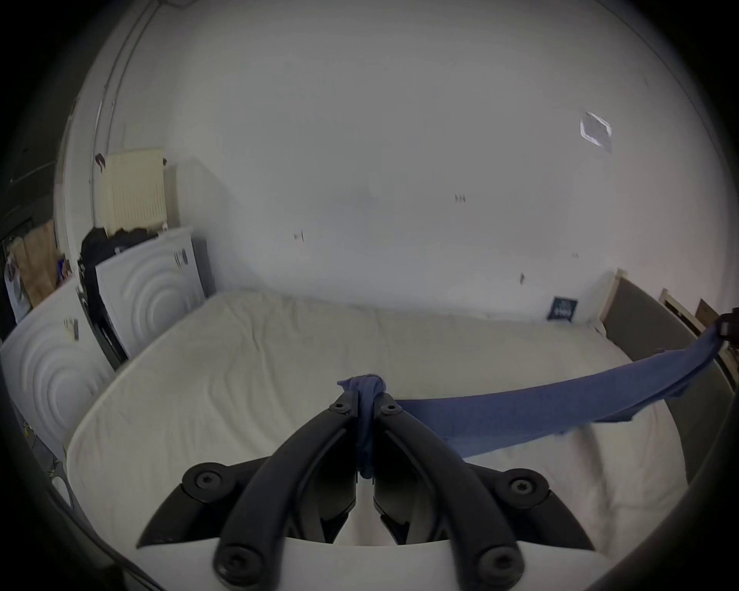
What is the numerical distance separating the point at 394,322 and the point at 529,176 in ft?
2.551

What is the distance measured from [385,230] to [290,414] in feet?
2.285

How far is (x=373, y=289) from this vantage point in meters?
0.937

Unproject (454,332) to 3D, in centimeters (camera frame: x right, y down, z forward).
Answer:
(29.9, 12.8, 73.3)

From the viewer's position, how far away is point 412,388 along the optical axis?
507mm

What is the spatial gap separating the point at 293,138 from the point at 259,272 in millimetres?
655

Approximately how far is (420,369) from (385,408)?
517 millimetres

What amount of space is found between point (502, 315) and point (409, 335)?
0.493m

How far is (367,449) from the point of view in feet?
0.279

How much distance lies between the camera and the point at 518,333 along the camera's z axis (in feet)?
2.380

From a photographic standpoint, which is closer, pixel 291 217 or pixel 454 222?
pixel 454 222

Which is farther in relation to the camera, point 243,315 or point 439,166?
point 243,315

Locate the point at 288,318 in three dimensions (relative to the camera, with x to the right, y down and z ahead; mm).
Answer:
(-294, 78, 756)

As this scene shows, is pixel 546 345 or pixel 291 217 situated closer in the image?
pixel 546 345

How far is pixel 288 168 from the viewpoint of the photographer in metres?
0.768

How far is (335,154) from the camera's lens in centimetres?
71.9

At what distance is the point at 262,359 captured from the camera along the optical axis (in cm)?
55.9

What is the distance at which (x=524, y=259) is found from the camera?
0.757 metres

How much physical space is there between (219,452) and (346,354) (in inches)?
16.48

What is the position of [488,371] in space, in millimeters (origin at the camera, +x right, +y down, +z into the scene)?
(344, 217, 556)

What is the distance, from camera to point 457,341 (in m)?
0.688
